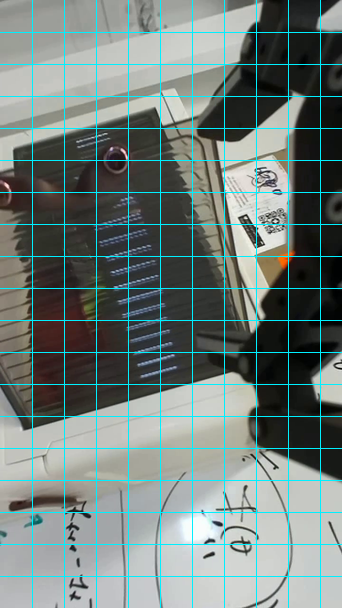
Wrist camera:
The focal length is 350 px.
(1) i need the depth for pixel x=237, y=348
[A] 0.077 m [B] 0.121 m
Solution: [B]
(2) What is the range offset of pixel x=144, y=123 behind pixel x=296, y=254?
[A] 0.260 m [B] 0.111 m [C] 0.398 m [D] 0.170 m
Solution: [C]
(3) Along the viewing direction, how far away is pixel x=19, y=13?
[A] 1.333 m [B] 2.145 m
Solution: [A]
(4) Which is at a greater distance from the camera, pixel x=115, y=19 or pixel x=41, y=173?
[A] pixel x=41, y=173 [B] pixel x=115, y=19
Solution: [B]
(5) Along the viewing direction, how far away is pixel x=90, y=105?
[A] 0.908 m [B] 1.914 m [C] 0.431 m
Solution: [A]
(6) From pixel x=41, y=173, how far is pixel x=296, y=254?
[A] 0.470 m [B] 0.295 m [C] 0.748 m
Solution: [A]
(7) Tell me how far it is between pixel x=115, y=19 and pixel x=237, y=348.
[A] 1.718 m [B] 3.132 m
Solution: [A]
